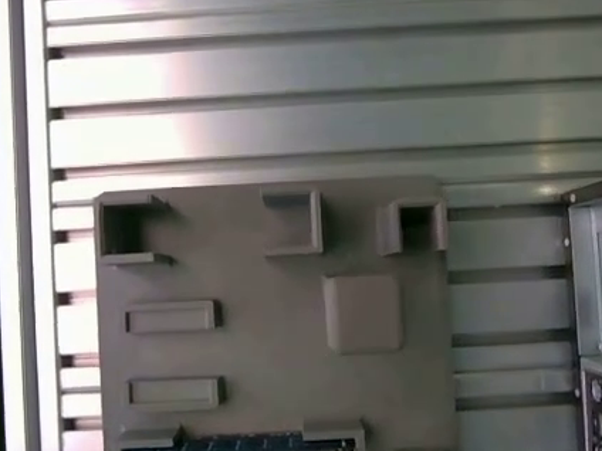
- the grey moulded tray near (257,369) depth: 340 mm
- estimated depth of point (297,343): 342 mm
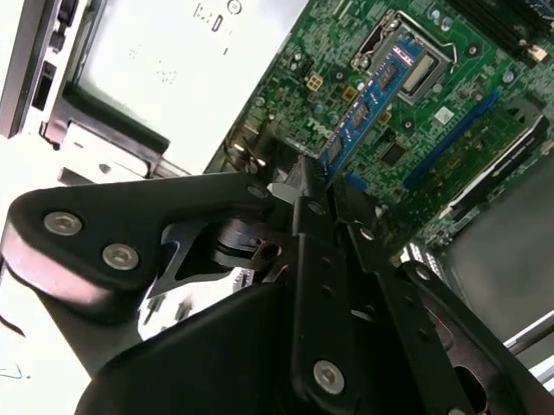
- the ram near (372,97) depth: 150 mm
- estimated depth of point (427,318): 93 mm
